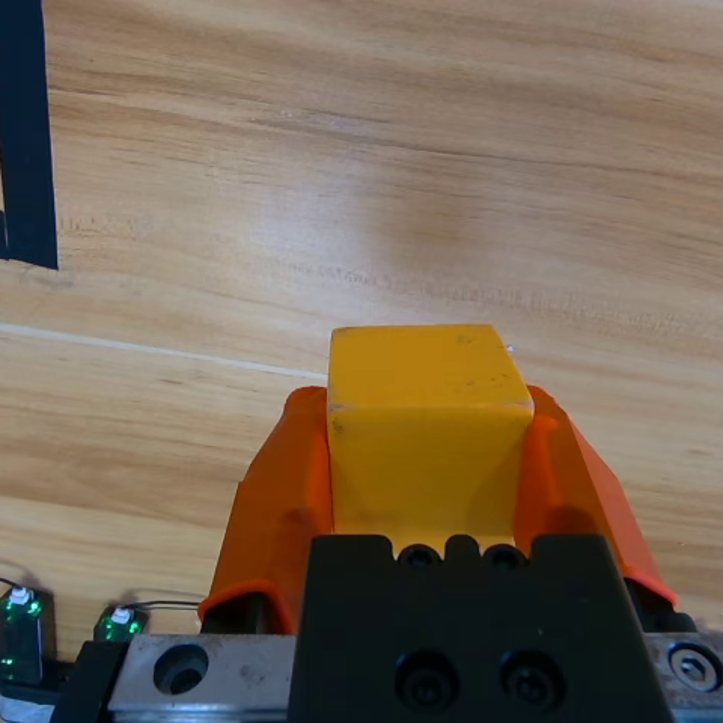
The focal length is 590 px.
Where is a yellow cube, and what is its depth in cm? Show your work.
Position in the image: (430, 402)
Endpoints: (329, 437), (523, 437)
Span in the image = 523 - 329 = 194 px
Physical span ≈ 4.1 cm
Distance = focal length * physical span / span in the image = 590 * 4.1 / 194 = 12.5 cm
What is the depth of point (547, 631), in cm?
6.9
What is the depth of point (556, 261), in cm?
23.1
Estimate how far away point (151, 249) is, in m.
0.233
